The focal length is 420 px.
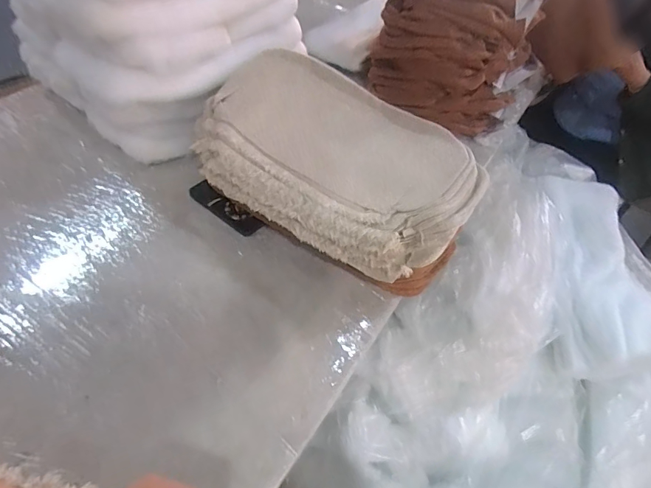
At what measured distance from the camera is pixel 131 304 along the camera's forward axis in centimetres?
66.4

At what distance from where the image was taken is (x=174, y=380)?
593mm

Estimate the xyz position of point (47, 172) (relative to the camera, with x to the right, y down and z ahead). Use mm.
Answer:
(-565, -145, 851)

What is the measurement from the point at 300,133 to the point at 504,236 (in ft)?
1.408

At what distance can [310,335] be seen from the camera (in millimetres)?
664

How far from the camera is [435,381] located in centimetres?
75.6

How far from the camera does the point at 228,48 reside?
2.610 ft

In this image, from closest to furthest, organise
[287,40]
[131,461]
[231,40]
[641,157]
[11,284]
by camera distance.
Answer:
[131,461]
[11,284]
[231,40]
[287,40]
[641,157]

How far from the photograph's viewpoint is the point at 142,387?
581 millimetres

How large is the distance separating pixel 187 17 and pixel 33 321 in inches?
21.64

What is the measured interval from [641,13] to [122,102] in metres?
1.374

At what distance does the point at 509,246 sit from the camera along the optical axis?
774 millimetres

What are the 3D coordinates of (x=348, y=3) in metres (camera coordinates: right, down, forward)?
(0.091, -0.942, 1.636)

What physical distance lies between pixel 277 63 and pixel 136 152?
13.62 inches

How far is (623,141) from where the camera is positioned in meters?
1.300

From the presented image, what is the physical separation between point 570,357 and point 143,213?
35.11 inches

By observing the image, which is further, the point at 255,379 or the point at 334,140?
the point at 334,140

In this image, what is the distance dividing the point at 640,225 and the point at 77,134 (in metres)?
1.868

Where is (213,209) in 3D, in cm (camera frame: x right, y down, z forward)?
(-21.5, -6.6, 80.5)

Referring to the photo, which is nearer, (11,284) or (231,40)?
(11,284)

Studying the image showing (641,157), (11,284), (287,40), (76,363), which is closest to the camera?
(76,363)

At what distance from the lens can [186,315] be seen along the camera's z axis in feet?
2.174

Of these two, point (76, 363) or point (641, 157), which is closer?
point (76, 363)
